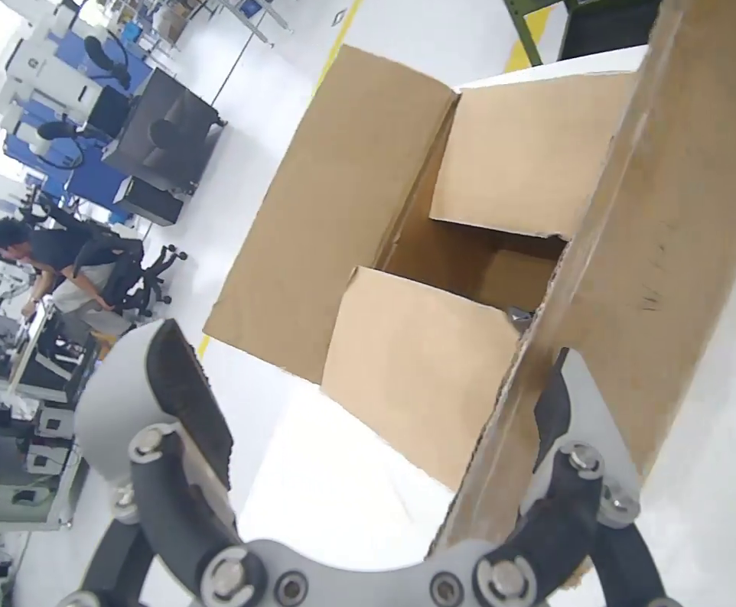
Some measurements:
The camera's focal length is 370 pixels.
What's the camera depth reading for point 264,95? about 3.04 m
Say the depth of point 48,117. about 2.90 m
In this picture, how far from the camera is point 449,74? about 1.64 m
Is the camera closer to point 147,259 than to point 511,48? no
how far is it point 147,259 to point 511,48 about 3.49 m
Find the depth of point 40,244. about 2.44 m
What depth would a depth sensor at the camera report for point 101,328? about 2.72 m
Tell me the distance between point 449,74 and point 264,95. about 1.97 m
